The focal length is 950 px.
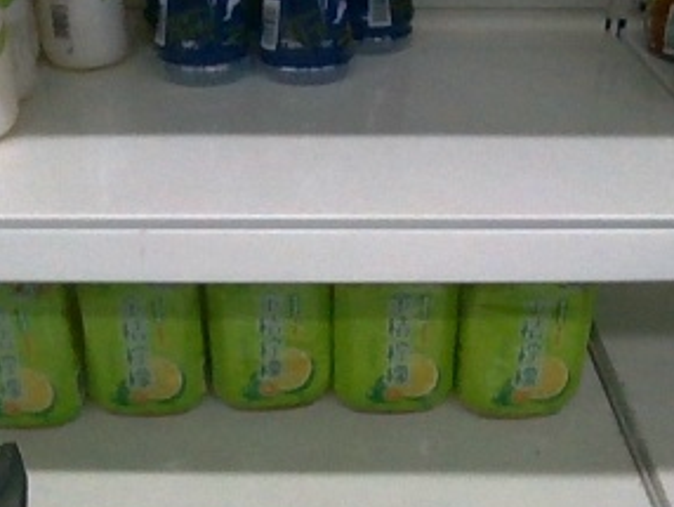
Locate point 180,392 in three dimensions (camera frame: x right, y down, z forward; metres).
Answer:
(-0.124, 0.110, 0.745)

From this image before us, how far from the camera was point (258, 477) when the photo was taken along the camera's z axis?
0.70 meters

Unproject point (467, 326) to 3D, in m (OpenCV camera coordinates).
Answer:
(0.100, 0.056, 0.727)

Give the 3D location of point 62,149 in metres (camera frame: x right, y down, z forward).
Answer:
(-0.170, -0.065, 0.580)

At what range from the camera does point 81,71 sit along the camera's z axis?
70.2 centimetres

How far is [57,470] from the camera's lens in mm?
705

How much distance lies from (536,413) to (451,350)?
0.293 ft

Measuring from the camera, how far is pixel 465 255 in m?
0.51

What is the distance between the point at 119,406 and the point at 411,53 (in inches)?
14.29

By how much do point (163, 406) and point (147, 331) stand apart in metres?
0.07

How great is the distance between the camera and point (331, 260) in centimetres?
50.9

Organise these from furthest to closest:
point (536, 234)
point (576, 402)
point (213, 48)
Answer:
point (576, 402)
point (213, 48)
point (536, 234)

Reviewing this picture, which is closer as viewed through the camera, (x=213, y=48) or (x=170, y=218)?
(x=170, y=218)

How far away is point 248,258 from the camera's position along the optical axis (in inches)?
19.97

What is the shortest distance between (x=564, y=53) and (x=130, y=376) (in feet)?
1.40

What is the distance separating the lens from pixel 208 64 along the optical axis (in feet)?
2.22

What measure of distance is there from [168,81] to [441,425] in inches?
13.45

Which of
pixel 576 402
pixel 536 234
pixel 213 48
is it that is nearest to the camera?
pixel 536 234

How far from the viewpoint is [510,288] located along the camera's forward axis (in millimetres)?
701

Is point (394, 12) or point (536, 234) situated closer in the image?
point (536, 234)

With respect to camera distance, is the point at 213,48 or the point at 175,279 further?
the point at 213,48

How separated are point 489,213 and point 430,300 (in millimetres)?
204

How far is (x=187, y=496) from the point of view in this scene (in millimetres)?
687
